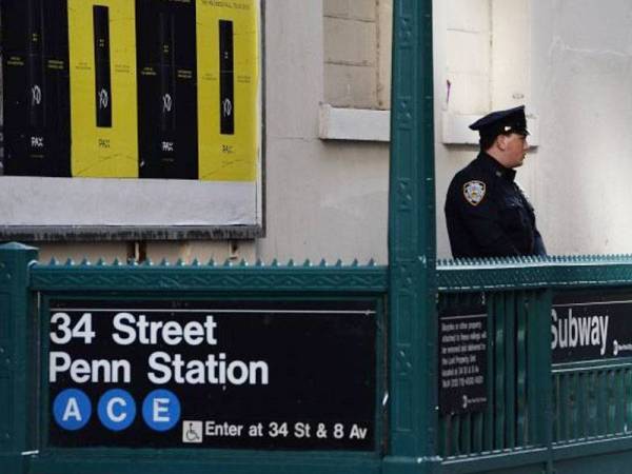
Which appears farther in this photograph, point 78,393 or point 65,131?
point 65,131

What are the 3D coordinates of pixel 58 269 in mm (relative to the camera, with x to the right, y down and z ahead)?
(-959, 120, 10185)

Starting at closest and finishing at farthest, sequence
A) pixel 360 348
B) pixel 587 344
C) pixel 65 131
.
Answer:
pixel 360 348 < pixel 587 344 < pixel 65 131

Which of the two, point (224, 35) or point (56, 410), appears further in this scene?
point (224, 35)

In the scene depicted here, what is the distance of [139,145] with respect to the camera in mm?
15105

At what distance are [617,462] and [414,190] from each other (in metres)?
2.66

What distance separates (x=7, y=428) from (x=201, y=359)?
2.51 feet

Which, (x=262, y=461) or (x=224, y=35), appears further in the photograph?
(x=224, y=35)

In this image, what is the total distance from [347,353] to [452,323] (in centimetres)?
53

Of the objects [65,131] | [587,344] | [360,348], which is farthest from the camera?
[65,131]

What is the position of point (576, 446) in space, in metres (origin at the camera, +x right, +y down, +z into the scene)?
(1.11, 0.89, 11.64)

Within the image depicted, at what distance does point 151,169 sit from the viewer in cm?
1523

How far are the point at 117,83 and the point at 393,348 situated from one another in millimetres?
5284

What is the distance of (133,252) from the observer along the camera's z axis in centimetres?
1517

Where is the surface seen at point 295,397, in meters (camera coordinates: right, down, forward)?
(-0.08, 0.59, 10.08)

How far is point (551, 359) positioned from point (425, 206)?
1.71 meters

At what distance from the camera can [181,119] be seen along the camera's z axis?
50.8 feet

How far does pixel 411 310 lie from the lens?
32.5ft

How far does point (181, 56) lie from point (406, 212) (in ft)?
18.9

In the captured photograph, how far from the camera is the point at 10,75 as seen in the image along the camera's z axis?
46.1 feet

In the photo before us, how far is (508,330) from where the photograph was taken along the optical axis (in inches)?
432

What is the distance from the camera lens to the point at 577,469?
38.2 ft

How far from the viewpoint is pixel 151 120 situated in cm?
1519
